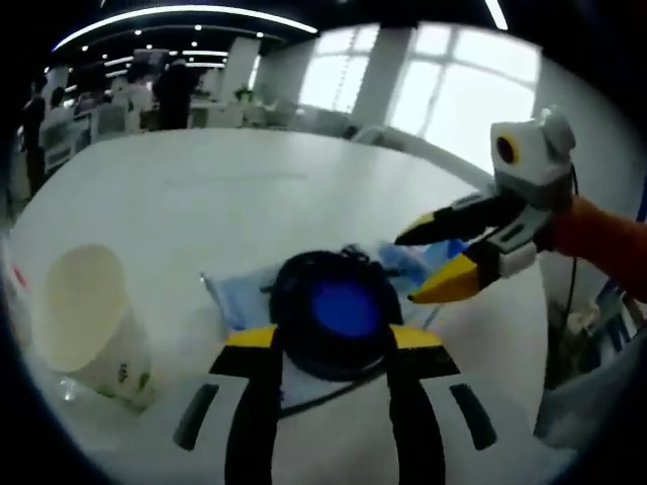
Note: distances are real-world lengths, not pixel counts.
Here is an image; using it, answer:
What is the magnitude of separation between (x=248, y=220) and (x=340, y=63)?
3999mm

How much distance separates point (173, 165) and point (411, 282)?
1.570ft

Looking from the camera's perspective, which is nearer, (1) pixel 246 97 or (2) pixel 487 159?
(2) pixel 487 159

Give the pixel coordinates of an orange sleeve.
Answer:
(596, 237)

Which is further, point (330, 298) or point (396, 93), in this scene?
point (396, 93)

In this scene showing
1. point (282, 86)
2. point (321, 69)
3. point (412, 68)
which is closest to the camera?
point (412, 68)

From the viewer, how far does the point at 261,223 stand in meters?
0.254

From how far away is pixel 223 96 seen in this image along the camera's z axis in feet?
13.040

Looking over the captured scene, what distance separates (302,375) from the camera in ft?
0.374

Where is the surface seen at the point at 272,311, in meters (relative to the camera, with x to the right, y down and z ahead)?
(-0.044, 0.054, 0.146)

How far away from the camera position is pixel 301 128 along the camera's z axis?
242.6 centimetres

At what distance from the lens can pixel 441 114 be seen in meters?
1.958

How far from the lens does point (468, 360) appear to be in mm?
153

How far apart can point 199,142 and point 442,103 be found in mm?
2525

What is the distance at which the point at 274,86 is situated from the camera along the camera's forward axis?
4418 mm

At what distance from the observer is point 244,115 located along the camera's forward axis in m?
2.615

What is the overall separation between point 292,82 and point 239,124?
2.412 meters

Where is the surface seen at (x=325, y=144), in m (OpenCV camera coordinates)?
(-0.030, -0.397, 0.863)
